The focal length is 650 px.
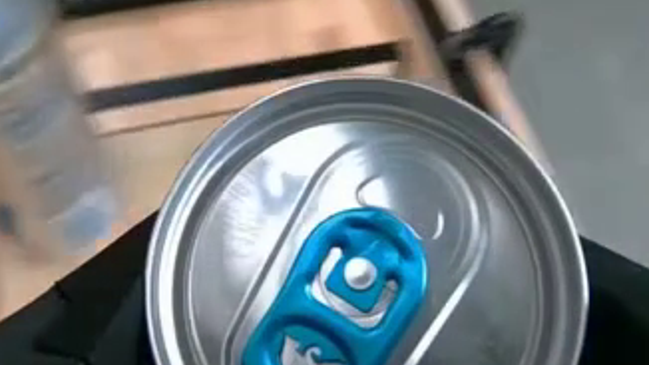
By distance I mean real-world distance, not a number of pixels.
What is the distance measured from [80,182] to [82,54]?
0.998 feet

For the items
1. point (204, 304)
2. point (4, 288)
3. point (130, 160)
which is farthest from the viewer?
point (130, 160)

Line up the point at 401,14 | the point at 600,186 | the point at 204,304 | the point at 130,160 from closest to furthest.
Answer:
the point at 204,304 → the point at 130,160 → the point at 401,14 → the point at 600,186

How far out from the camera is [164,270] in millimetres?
80

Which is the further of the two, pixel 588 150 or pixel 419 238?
pixel 588 150

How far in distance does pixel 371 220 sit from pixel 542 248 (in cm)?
2.1

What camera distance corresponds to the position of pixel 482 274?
0.083 meters

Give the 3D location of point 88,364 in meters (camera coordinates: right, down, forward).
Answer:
(-0.022, 0.017, 0.060)

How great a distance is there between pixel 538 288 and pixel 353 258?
0.075ft

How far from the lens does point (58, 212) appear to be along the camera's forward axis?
9.10 inches

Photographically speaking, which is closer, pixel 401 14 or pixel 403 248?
pixel 403 248

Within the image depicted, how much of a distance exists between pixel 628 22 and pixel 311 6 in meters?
1.446

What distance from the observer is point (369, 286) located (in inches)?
3.24

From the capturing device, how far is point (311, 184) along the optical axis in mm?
87

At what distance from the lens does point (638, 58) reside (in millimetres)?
1652

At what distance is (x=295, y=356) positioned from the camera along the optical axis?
81mm

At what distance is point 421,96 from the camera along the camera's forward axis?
87 mm

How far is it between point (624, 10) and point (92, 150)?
1796 millimetres

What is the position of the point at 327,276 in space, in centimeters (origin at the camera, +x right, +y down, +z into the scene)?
(0.0, 1.2, 8.3)

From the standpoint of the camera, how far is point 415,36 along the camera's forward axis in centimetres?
54.0

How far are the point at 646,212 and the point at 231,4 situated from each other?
122.9cm

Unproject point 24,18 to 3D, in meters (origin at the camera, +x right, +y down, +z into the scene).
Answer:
(-0.082, -0.044, 0.169)

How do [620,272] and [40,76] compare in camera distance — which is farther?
[40,76]
